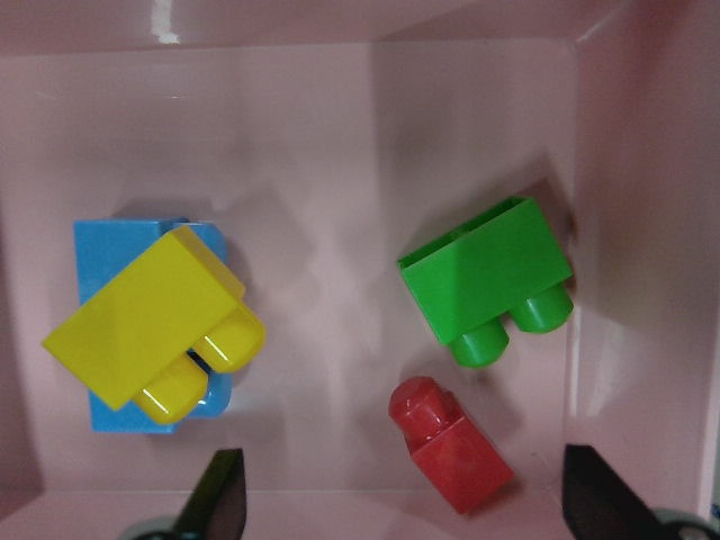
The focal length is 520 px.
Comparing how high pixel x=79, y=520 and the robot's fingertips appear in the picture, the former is lower.
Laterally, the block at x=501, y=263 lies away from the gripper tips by 46 mm right.
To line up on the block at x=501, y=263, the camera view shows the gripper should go up.
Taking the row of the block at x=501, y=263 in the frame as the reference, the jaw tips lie below it.
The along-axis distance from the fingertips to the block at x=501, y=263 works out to 64 mm.
